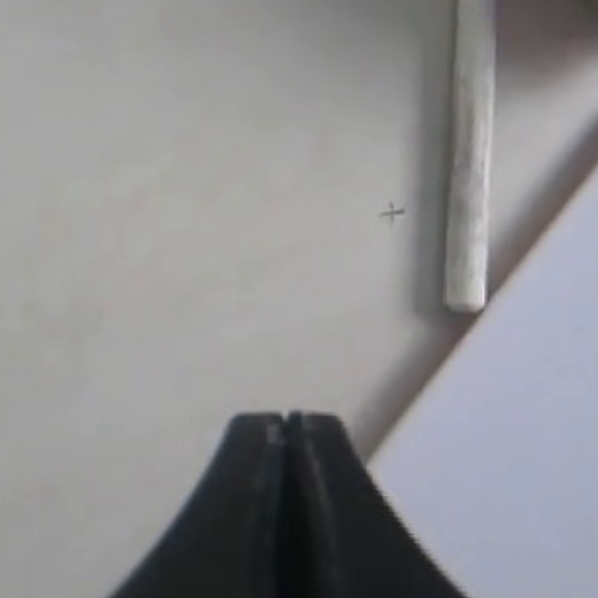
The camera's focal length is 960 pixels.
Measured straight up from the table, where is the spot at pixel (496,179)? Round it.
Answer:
It's 0 centimetres up.
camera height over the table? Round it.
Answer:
It's 30 centimetres up.
